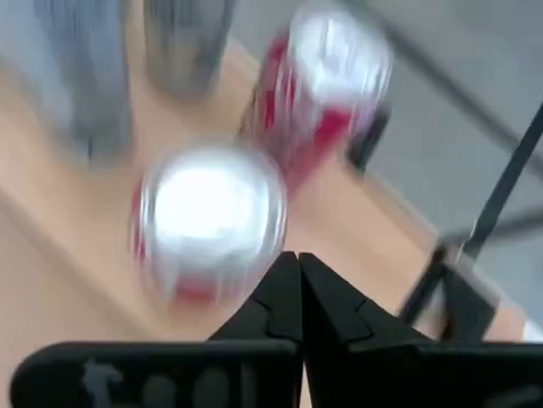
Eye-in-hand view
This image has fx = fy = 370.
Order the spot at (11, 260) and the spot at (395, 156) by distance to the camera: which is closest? spot at (11, 260)
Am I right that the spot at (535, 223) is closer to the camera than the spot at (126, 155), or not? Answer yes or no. No
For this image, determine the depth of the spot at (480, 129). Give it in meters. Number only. 1.64
